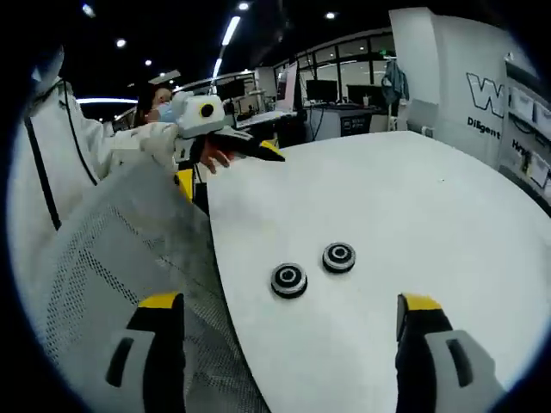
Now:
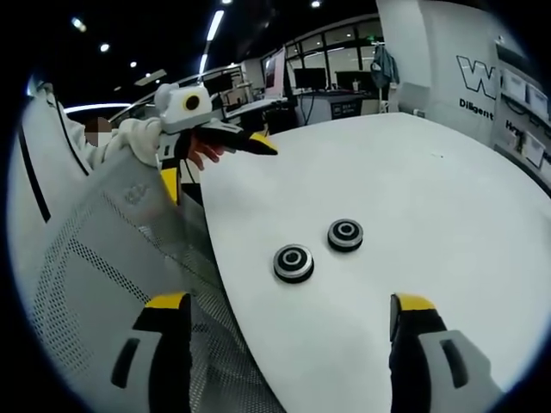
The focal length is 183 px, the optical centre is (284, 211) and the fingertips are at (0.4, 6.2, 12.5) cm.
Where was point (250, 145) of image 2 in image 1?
[260, 152]
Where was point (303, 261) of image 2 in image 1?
[297, 279]
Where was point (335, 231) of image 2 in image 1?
[329, 254]
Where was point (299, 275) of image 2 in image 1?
[293, 291]
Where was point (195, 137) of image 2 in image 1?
[209, 142]
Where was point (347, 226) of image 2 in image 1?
[341, 250]
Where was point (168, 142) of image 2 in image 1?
[183, 146]
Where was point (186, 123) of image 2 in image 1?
[200, 129]
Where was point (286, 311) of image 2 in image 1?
[279, 325]
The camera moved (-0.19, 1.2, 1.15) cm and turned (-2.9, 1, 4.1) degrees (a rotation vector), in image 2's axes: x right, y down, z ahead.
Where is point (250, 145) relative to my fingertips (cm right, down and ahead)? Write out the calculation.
Same point in image 1: (260, 152)
Lens distortion: small
Corrected for the turn = (260, 152) rotated by (2.9, -1, -4.1) degrees = (252, 143)
Shift in x = 252 − 250 = 2 px, too small to triangulate
Depth by eye ≈ 25.7 cm
Right of the camera ≈ -5.1 cm
Down from the camera ≈ -9.8 cm
From the fingertips = (right, down, depth) − fingertips = (-5.1, -9.8, 25.7) − (0.4, 6.2, 12.5) = (-5.5, -16.0, 13.2) cm
Between the fingers? no
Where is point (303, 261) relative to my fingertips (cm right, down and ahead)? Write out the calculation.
Same point in image 1: (297, 279)
Lens distortion: small
Corrected for the turn = (297, 279) rotated by (2.9, -1, -4.1) degrees = (298, 268)
Shift in y = 268 − 261 = 7 px, too small to triangulate
Depth by eye ≈ 18.6 cm
Right of the camera = (x − centre x) × depth / focal length = (303 − 284) × 18.6 / 183 = 1.9 cm
Down from the camera = (y − centre y) × depth / focal length = (261 − 211) × 18.6 / 183 = 5.1 cm
From the fingertips = (right, down, depth) − fingertips = (1.9, 5.1, 18.6) − (0.4, 6.2, 12.5) = (1.5, -1.1, 6.1) cm
Between the fingers? no
